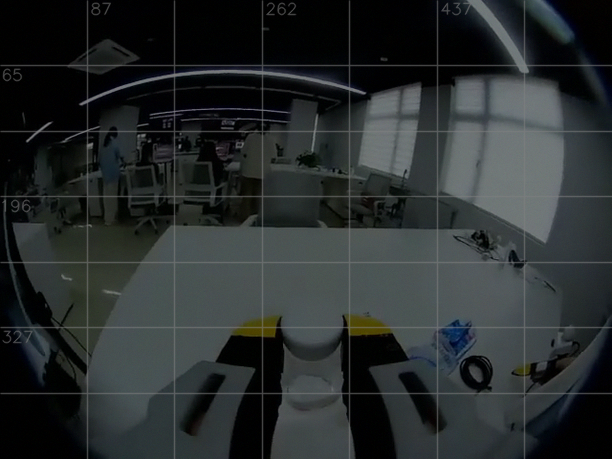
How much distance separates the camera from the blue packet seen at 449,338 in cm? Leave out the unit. 36.4
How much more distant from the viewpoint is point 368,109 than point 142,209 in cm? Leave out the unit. 169.2
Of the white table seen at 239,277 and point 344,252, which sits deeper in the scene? point 344,252
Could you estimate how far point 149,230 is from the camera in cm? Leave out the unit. 220.9
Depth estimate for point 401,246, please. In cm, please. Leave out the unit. 92.9
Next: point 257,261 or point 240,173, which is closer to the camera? point 257,261
